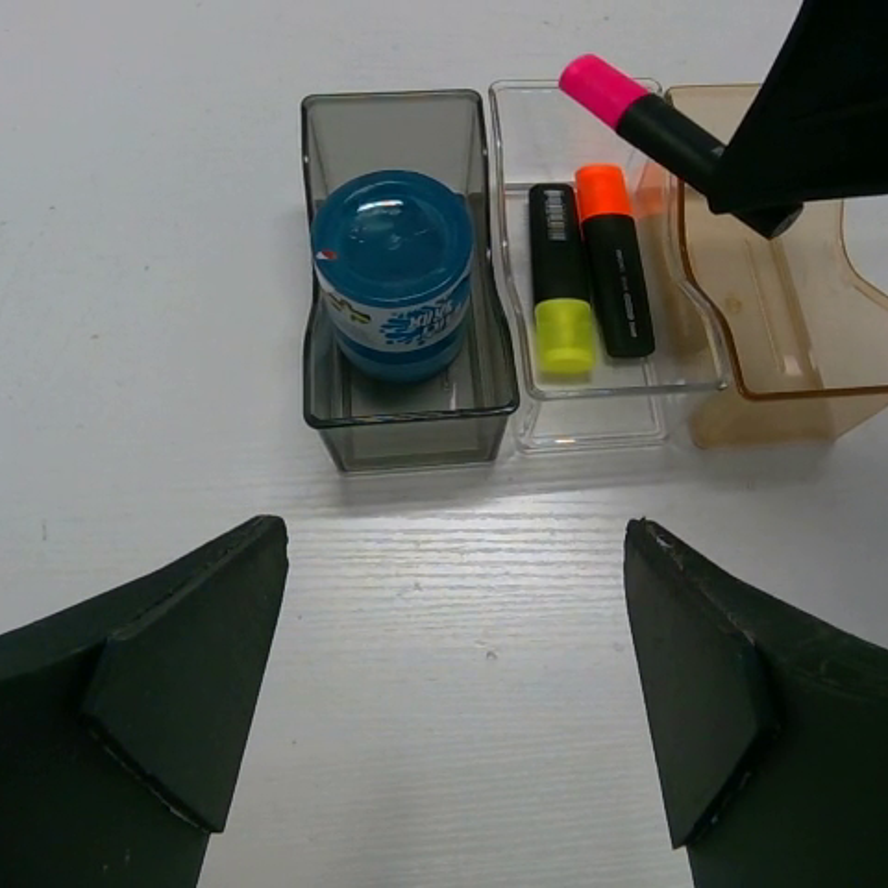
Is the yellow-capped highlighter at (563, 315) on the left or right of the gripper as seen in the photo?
right
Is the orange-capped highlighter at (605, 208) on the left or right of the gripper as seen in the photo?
right
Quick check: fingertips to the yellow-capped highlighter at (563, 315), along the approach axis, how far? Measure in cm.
18.3 centimetres
